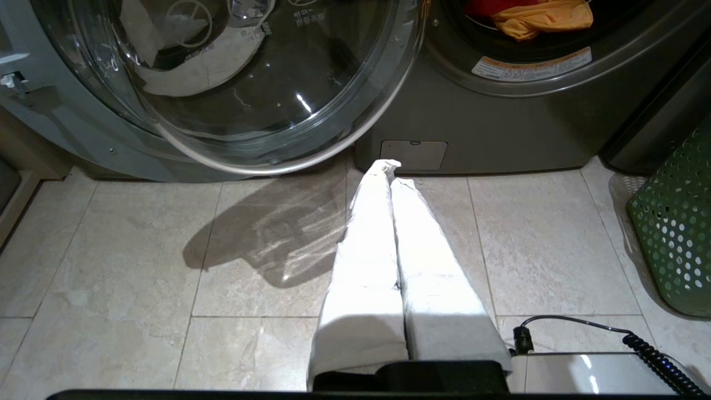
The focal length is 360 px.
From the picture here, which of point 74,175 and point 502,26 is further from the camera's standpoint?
point 74,175

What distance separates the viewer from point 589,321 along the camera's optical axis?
2.674 feet

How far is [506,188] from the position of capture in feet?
3.350

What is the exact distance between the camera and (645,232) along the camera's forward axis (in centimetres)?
88.1

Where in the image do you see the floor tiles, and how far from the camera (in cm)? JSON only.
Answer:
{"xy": [166, 267], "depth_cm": 91.2}

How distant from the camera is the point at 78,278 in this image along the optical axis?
899mm

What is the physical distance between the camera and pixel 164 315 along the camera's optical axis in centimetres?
84.5

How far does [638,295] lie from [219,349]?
3.258ft

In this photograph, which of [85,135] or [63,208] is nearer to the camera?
[85,135]

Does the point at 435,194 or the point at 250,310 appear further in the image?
the point at 435,194

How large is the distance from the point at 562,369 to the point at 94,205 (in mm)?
1181

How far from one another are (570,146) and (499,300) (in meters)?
0.456

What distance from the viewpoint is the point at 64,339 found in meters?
0.819

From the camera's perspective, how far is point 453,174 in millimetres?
1038

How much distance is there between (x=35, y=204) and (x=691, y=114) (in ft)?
5.722

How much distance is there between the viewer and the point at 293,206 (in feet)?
3.290

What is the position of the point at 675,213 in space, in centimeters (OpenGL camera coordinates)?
(72.4, -2.4, -79.1)

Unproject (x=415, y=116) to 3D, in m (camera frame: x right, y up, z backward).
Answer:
(0.147, 0.200, -0.839)
